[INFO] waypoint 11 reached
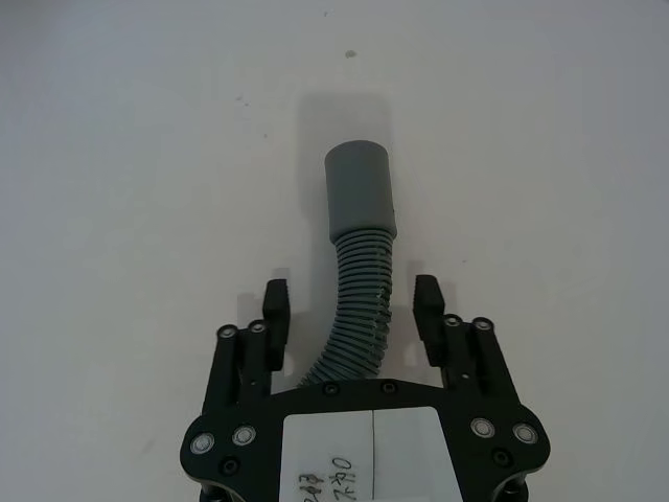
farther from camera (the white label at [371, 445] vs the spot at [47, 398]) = the spot at [47, 398]
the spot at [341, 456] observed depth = 9.9cm
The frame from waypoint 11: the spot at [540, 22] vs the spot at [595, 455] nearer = the spot at [595, 455]
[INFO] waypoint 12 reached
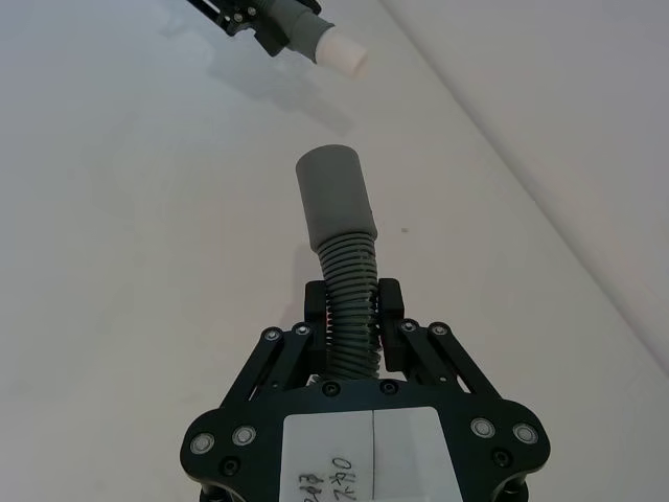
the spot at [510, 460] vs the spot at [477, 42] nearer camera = the spot at [510, 460]
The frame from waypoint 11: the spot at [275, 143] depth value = 19.0cm
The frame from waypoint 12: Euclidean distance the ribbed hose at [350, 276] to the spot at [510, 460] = 8.6cm
